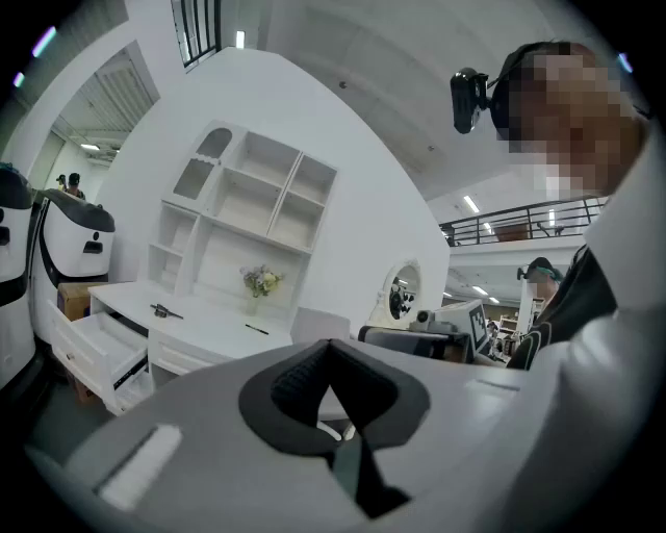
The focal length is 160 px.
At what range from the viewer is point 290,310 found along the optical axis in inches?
39.71

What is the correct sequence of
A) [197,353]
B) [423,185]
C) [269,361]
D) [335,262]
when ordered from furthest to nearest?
[423,185]
[335,262]
[197,353]
[269,361]

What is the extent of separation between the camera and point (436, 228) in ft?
6.084

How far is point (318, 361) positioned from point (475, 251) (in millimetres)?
5996

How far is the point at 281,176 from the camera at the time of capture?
1119 millimetres

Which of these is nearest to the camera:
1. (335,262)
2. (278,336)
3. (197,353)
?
(197,353)

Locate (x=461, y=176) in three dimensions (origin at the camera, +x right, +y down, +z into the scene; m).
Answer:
(4.347, -2.886, 3.912)

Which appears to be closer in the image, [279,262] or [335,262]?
[279,262]

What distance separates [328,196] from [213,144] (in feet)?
2.791

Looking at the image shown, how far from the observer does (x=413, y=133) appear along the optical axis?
339.2cm

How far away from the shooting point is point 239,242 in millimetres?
1020

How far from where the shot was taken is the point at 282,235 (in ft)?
3.695

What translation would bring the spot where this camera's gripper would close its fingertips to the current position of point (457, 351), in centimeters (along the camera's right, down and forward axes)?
(14.3, 5.2, 3.3)

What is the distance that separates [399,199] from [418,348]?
1.780 metres

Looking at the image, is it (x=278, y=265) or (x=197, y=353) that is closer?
(x=197, y=353)

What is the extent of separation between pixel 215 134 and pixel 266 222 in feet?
2.363

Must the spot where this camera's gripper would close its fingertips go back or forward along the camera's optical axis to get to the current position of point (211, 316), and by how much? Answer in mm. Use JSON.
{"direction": "forward", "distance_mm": 595}

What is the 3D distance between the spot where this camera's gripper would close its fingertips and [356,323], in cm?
134.9

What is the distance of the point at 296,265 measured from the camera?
1.160m

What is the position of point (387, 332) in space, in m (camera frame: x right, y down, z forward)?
(0.057, 0.070, 0.145)

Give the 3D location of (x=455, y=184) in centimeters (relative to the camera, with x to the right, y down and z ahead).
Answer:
(436.3, -274.9, 429.7)

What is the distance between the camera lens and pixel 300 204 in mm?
1055

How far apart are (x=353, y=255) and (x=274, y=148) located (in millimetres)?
1048

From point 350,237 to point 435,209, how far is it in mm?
5945

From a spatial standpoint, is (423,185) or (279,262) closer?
(279,262)

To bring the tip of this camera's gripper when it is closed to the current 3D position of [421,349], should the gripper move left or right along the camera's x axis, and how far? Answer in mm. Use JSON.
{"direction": "right", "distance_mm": 89}

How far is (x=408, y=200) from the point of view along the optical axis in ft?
5.408
